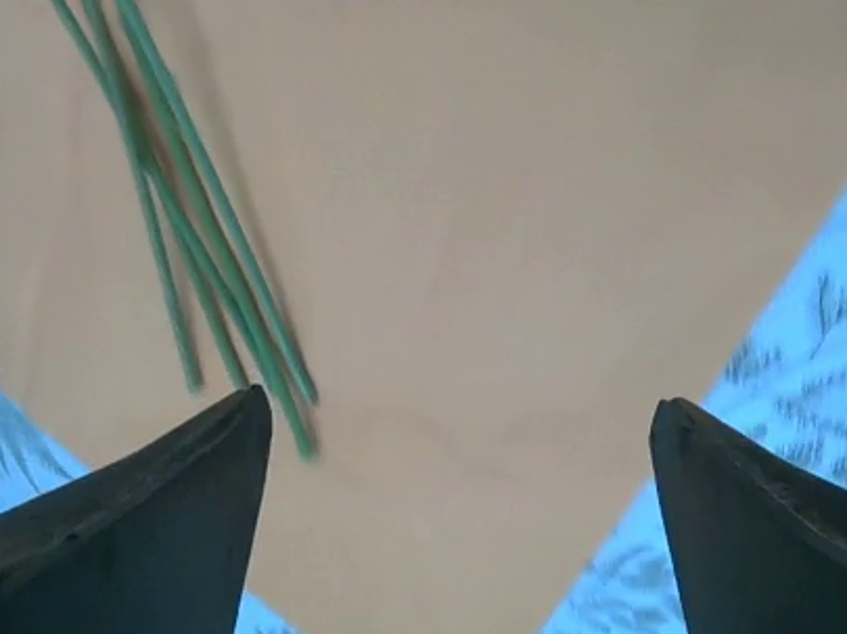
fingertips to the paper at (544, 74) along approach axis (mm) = 128
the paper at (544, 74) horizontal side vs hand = right
